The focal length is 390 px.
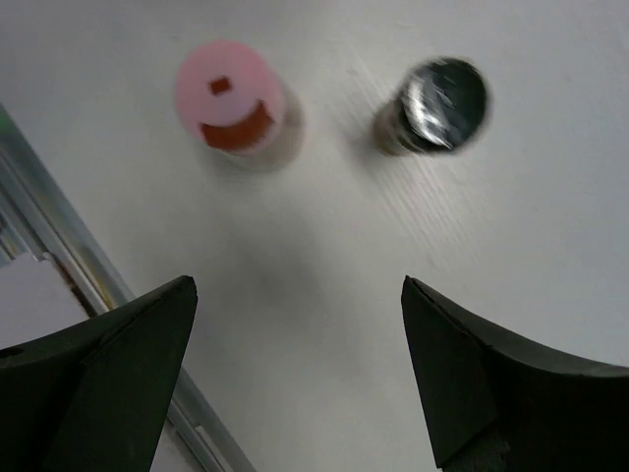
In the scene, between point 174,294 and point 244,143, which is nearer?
point 174,294

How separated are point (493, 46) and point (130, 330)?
27.8 cm

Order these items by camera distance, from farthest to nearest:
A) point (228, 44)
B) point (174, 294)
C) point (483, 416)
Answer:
point (228, 44), point (174, 294), point (483, 416)

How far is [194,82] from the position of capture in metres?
0.167

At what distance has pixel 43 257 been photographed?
0.292 metres

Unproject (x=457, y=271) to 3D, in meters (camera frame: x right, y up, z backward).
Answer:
(0.106, -0.022, -0.285)

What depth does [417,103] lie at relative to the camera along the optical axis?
164 millimetres

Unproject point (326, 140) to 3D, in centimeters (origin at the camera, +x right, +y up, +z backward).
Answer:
(0.8, 7.2, -27.1)

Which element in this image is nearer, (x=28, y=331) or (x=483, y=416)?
(x=483, y=416)

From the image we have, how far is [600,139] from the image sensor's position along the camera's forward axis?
0.265m

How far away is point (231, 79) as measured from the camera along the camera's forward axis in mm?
165

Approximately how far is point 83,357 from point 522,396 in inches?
3.26

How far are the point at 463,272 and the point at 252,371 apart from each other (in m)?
0.180

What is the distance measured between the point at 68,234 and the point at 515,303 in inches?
13.57

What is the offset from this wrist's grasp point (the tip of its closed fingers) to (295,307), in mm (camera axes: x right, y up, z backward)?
(-9, -33, -145)

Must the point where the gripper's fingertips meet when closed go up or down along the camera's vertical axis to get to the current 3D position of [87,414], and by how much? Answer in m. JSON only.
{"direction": "down", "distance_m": 0.019}

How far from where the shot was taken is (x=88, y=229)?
0.290 m

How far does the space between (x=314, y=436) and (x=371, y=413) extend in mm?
51

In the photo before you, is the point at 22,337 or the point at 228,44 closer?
the point at 228,44

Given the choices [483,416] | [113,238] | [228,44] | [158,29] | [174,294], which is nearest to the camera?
[483,416]

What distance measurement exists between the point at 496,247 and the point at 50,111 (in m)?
0.338

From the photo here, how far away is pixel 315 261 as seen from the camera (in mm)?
287

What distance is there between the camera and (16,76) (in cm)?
27.1

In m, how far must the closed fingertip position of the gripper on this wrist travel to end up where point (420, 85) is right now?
0.099

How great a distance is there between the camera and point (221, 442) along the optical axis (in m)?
0.318

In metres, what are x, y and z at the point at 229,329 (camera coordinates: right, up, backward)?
(-0.066, -0.068, -0.299)

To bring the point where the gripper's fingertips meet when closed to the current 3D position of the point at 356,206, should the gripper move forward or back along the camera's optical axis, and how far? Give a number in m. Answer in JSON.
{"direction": "forward", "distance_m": 0.130}
